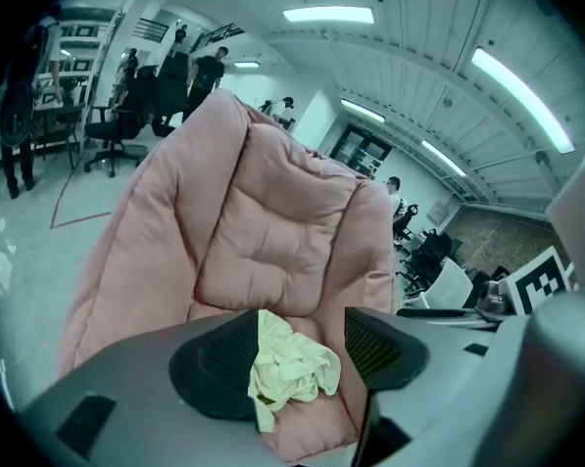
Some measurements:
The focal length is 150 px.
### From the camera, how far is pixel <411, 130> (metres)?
Pixel <411, 130> lies at roughly 2.435 m from the camera.

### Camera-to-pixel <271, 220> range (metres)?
The camera depth at pixel <271, 220> is 0.396 m.

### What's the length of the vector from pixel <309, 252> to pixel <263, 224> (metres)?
Between pixel <309, 252> and pixel <263, 224>, the distance is 0.151 m.

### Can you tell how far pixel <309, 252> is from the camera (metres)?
The camera depth at pixel <309, 252> is 0.420 m.

